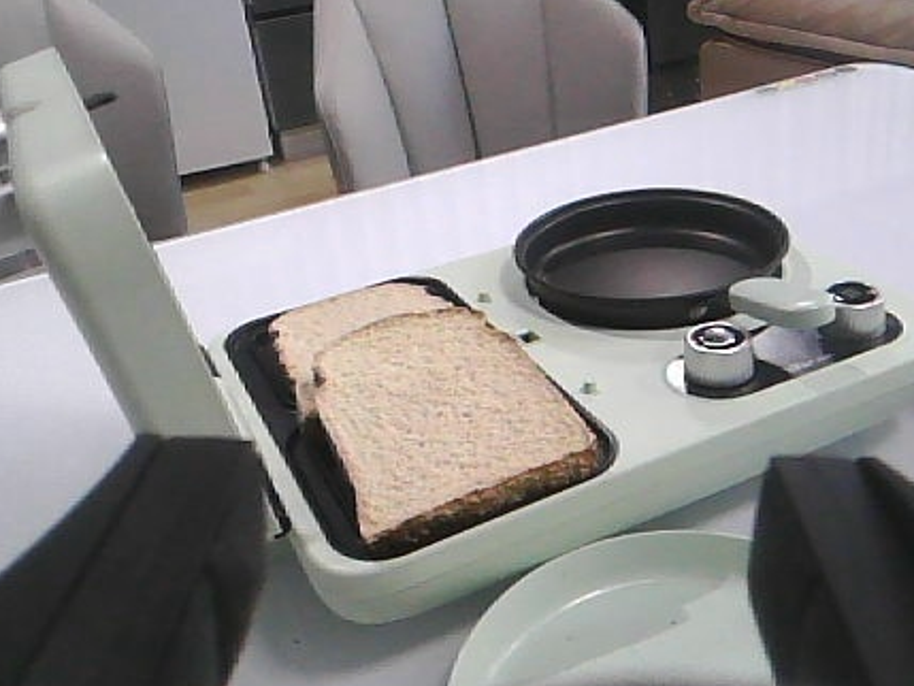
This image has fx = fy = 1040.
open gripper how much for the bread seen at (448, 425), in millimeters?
about 103 mm

